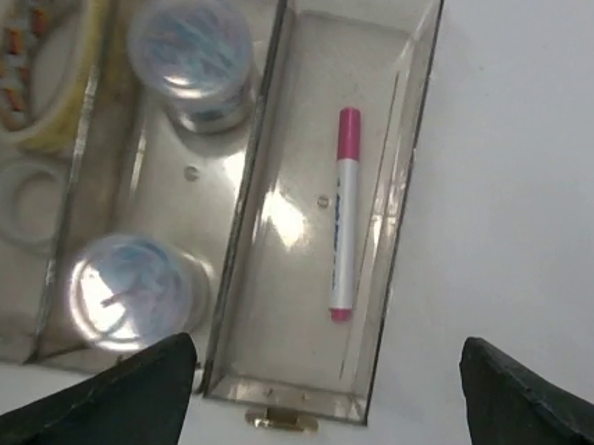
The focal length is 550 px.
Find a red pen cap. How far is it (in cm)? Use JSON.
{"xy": [351, 116], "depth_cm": 30.3}
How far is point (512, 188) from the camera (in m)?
0.313
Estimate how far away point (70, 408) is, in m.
0.092
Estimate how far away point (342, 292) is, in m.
0.304
